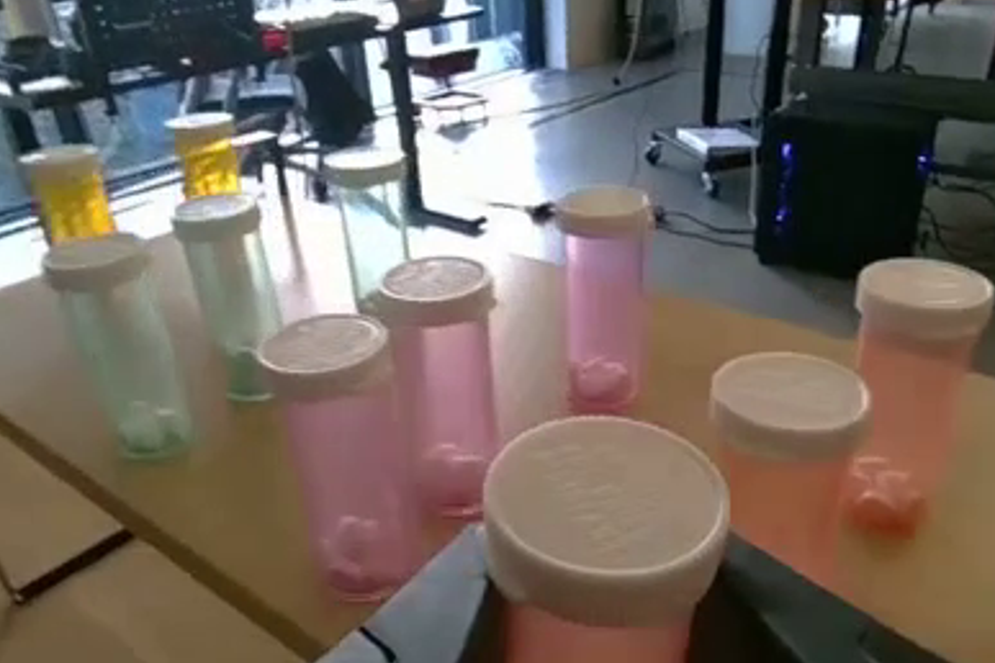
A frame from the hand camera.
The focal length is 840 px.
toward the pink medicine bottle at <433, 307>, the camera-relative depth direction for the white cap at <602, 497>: farther
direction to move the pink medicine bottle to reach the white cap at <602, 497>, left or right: right
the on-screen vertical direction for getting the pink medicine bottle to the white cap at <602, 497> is down
